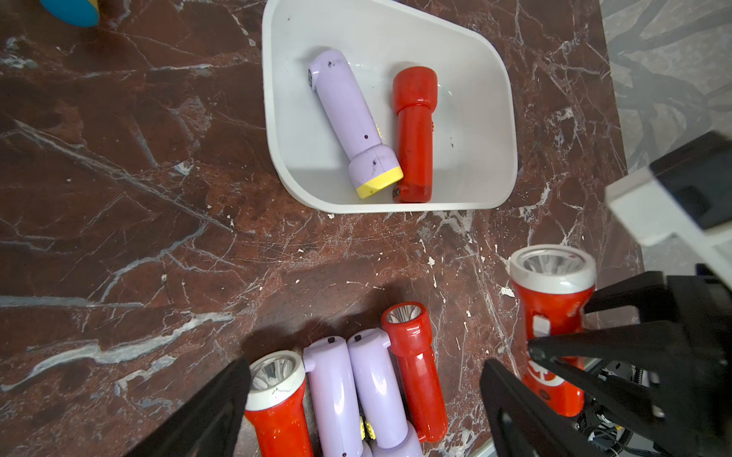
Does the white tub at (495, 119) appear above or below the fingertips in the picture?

Above.

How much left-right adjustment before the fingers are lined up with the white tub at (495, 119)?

Right 14.4 centimeters.

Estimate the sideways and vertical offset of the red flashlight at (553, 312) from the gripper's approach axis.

Right 12.5 centimeters, then down 3.6 centimeters.

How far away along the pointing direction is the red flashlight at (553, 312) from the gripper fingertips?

6.5 centimeters.

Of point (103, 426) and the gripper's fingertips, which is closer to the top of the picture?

The gripper's fingertips.

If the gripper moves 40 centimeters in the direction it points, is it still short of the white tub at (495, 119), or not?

No.

